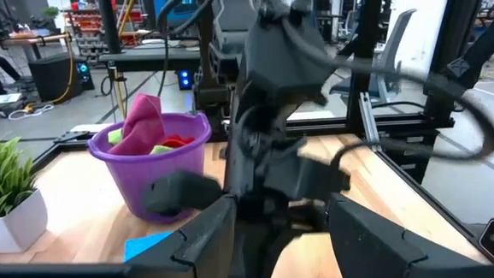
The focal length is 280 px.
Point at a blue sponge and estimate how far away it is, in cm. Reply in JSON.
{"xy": [137, 245], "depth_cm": 36.1}
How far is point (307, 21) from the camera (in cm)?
20.0
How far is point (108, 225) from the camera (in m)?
0.422
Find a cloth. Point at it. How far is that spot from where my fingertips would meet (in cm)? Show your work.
Where the fingertips would meet: pixel (283, 205), depth ~ 11.0 cm
Cloth: pixel (142, 127), depth ~ 39.2 cm
Forward = object depth - fingertip depth = 39.2 - 11.0 = 28.2 cm
Right of the fingertips ~ -17.5 cm
Down from the fingertips ~ -6.0 cm
Distance = sqrt(forward**2 + right**2 + down**2) = sqrt(28.2**2 + (-17.5)**2 + (-6.0)**2) = 33.7 cm
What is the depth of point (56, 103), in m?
3.851
